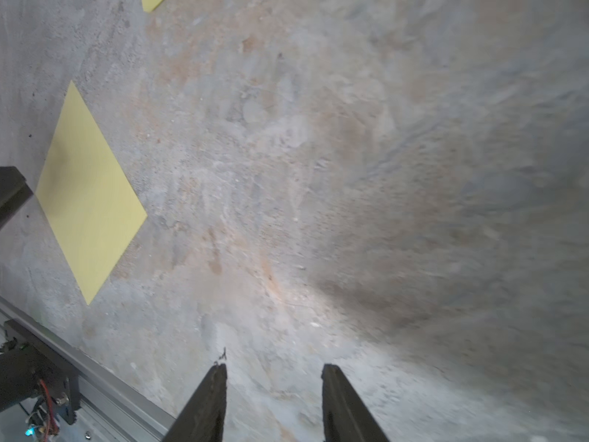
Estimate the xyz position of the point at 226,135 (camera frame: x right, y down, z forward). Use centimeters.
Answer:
(-4.3, -4.9, 15.3)

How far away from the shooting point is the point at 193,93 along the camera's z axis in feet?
0.525

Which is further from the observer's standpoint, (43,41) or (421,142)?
(43,41)

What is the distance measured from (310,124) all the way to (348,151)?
0.95 inches

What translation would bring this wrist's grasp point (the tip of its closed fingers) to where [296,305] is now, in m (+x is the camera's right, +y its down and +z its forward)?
(0.008, -0.010, 0.050)

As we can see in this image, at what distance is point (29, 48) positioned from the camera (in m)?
0.242

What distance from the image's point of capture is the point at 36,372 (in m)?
0.274

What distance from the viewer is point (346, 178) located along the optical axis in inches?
4.93

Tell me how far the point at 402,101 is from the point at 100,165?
238 mm

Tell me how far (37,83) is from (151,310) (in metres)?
0.255

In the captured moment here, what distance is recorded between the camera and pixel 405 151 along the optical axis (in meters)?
0.114

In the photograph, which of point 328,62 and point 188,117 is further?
point 188,117

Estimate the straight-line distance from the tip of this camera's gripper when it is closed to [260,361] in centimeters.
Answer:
7.2

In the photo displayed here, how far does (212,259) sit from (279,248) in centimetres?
5.4

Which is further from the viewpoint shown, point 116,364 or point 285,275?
point 116,364

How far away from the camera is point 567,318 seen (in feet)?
0.320

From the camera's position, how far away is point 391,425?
0.411ft

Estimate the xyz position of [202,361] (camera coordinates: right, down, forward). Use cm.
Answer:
(-7.0, 9.9, 17.8)

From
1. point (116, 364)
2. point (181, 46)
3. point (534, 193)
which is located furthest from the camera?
point (116, 364)

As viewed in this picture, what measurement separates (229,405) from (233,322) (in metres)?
0.061

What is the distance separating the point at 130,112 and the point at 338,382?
8.66 inches

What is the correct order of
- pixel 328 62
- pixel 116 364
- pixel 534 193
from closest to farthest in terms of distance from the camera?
pixel 534 193, pixel 328 62, pixel 116 364

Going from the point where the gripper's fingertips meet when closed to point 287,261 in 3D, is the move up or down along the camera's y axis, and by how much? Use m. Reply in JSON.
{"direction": "up", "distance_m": 0.033}

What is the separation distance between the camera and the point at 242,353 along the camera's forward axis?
0.161m

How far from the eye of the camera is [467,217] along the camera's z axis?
107 millimetres

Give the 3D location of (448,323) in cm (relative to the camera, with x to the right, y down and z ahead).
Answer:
(6.7, 4.2, 11.3)

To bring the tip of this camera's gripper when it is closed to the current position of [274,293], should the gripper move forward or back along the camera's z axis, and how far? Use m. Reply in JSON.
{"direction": "forward", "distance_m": 0.055}
